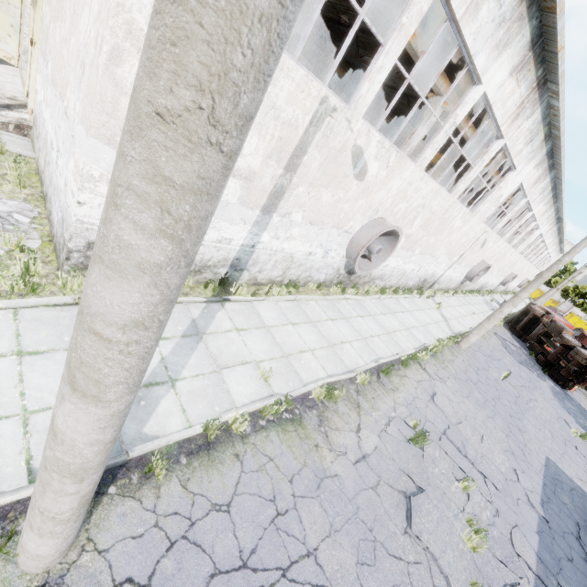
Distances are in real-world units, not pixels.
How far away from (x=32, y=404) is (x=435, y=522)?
7.51 metres

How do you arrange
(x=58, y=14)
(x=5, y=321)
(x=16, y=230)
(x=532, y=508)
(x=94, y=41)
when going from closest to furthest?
(x=94, y=41)
(x=5, y=321)
(x=16, y=230)
(x=58, y=14)
(x=532, y=508)

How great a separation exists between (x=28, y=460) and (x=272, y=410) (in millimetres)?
3521

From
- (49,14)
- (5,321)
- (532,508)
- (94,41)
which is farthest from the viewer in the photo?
(532,508)

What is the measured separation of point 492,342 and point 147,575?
72.5 ft

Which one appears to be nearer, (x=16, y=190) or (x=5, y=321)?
(x=5, y=321)

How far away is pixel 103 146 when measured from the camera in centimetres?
461

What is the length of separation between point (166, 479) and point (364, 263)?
9729 millimetres

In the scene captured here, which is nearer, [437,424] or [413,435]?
[413,435]

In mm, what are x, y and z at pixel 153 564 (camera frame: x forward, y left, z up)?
(3498, 1667, -3230)

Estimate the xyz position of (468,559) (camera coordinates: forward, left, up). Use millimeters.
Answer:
(5852, -3484, -5294)

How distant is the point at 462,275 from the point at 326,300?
1777 centimetres

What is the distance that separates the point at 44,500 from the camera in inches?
86.0

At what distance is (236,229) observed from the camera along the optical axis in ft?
24.0

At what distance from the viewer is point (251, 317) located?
805 cm

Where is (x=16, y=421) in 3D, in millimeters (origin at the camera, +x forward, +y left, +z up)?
(3822, 3601, -1666)

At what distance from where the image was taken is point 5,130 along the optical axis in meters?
8.58

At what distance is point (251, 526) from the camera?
4.32 meters

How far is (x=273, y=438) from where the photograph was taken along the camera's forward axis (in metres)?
5.60

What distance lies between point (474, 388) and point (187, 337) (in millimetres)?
11964

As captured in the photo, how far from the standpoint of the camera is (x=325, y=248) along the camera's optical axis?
1005 cm

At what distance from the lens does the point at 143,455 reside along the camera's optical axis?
4281 mm

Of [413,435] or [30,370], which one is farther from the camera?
[413,435]
